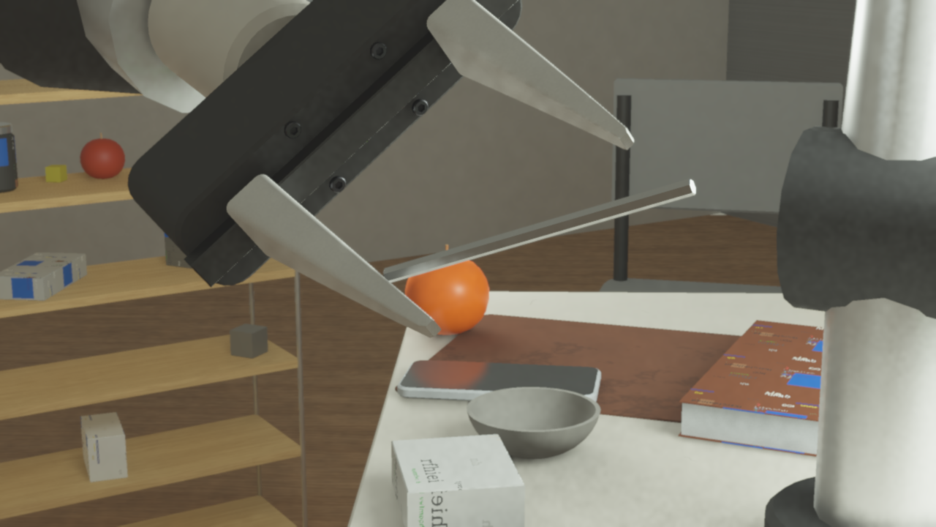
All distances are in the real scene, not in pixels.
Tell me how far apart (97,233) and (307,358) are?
0.969 metres

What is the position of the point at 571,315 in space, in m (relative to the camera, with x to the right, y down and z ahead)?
(0.091, 0.046, 1.245)

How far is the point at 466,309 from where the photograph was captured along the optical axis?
3.786 feet

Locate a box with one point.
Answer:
(457, 482)

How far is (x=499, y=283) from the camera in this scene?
4601 mm

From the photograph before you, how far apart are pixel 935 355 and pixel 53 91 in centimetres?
185.4

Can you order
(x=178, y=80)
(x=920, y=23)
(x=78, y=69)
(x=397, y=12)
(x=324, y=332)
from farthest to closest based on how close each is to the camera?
1. (x=324, y=332)
2. (x=920, y=23)
3. (x=78, y=69)
4. (x=178, y=80)
5. (x=397, y=12)

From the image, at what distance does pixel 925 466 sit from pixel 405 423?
389 millimetres

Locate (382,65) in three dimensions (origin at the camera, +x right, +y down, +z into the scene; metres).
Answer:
(-0.025, -0.058, 0.414)

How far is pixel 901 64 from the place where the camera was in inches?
26.48

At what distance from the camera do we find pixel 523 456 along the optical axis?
35.60 inches

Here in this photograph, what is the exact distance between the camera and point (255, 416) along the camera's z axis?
281.5cm

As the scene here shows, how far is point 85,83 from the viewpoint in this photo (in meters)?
0.569

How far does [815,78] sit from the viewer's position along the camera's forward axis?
515.4 cm

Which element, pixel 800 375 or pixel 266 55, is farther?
pixel 800 375

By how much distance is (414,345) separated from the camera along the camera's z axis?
1.159 metres

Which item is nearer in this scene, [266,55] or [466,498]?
[266,55]

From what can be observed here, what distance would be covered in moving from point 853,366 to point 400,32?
0.373 metres
